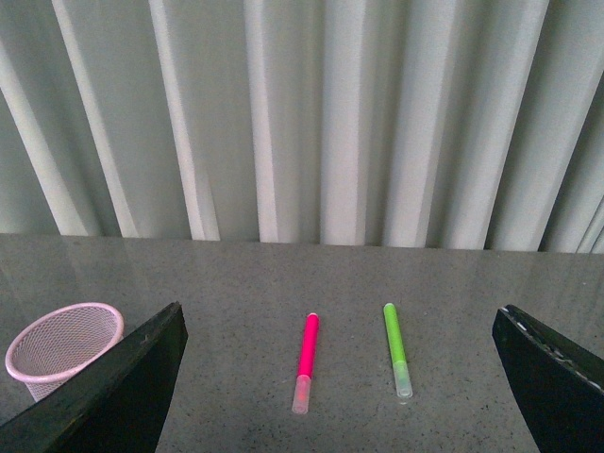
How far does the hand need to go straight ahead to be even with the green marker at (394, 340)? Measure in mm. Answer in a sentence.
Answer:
The approach depth from the fingertips to the green marker at (394, 340) is about 242 millimeters.
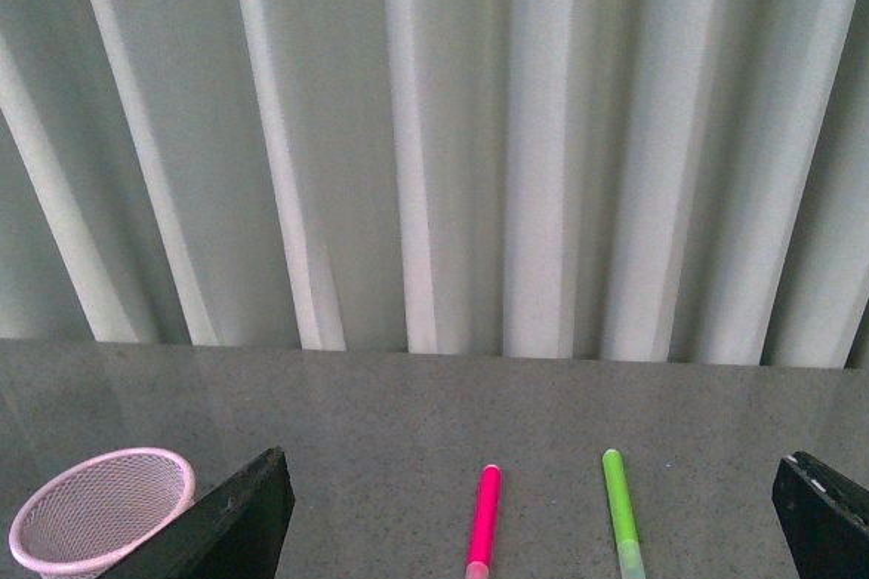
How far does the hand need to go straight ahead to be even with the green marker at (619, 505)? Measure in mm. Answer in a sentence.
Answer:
The approach depth from the fingertips to the green marker at (619, 505) is about 244 millimeters.
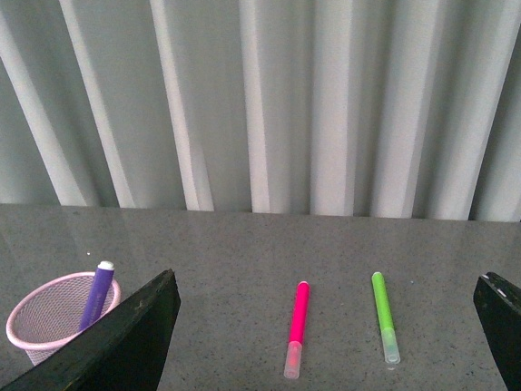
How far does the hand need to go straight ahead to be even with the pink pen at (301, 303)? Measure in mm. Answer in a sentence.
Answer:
The approach depth from the fingertips to the pink pen at (301, 303) is about 244 millimeters.
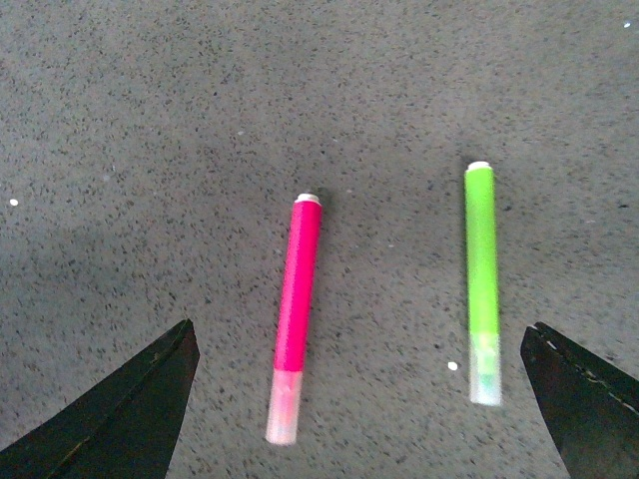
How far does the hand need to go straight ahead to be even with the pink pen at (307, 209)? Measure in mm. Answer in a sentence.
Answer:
The approach depth from the fingertips to the pink pen at (307, 209) is about 123 millimeters.
